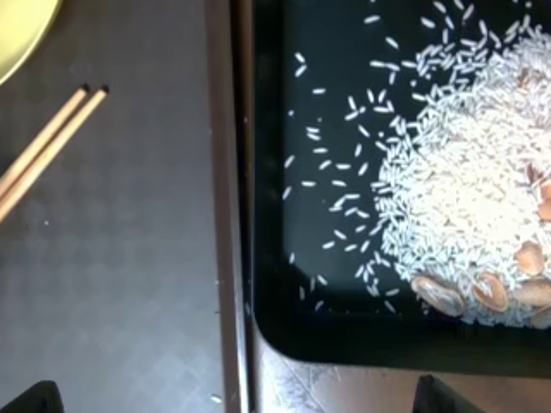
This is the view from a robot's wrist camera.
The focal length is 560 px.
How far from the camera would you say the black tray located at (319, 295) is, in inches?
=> 11.1 in.
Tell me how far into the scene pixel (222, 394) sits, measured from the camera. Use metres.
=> 0.294 m.
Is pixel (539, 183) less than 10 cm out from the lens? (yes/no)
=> No.
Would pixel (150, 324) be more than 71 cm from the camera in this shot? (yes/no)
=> No.
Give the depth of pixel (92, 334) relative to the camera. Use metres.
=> 0.297 m.
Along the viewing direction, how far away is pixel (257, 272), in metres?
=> 0.270 m.
